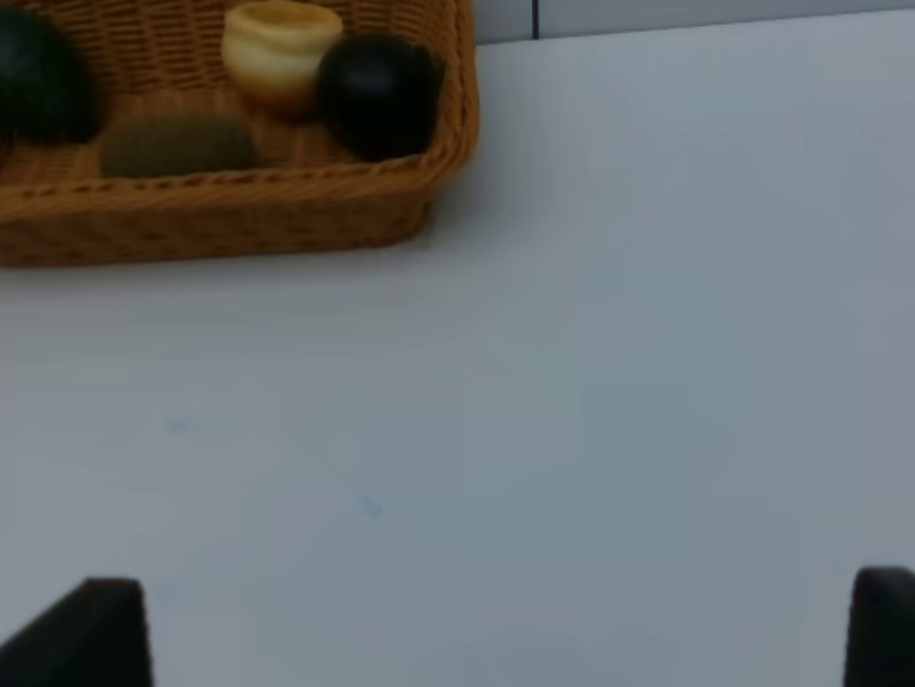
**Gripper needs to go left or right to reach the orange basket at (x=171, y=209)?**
Relative to the gripper, the orange basket at (x=171, y=209) is on the left.

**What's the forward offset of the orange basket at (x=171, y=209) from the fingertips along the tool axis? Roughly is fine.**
Counting only the direction the gripper points, the orange basket at (x=171, y=209) is ahead of the jaw tips by 0.38 metres.

